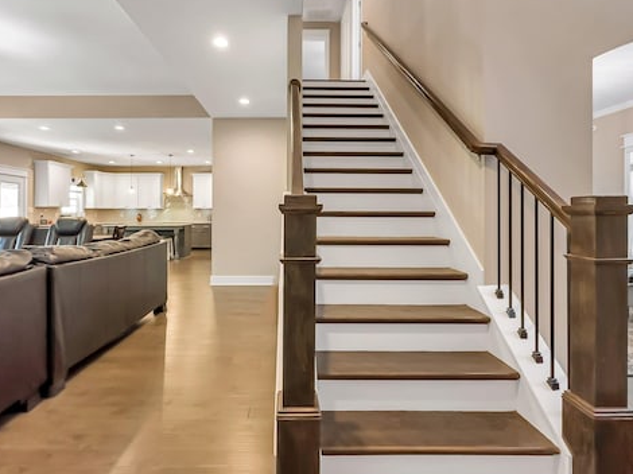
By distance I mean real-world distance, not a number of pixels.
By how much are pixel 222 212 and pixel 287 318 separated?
16.6 ft

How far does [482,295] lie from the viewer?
2.24 metres

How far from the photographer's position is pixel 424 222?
2873 mm

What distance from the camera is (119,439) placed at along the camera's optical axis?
2.04 m

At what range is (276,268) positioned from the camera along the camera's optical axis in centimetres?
631

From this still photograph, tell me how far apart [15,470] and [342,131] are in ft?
11.0

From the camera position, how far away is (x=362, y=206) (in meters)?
3.05

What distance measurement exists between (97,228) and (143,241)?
682 cm

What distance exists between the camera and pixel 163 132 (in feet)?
24.0

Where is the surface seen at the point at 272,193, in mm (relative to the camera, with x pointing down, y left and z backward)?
(-674, 681, -6355)

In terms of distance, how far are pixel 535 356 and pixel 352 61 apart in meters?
5.96

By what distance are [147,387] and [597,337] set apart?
7.90ft

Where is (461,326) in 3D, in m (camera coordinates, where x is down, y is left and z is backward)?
(0.44, -0.72, -2.17)

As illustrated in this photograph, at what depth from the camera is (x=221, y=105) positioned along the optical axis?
222 inches

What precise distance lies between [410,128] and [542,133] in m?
1.35

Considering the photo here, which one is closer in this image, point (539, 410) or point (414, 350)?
point (539, 410)

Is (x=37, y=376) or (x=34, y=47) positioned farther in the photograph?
(x=34, y=47)

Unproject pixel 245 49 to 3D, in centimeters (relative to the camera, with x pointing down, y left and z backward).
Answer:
(-173, 66, -375)

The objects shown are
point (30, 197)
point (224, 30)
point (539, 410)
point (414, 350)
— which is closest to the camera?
point (539, 410)

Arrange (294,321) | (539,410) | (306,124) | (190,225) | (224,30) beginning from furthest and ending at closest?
1. (190,225)
2. (306,124)
3. (224,30)
4. (539,410)
5. (294,321)

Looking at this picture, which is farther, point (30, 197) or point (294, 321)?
point (30, 197)

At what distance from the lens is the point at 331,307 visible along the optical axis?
233 cm

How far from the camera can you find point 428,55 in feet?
10.0
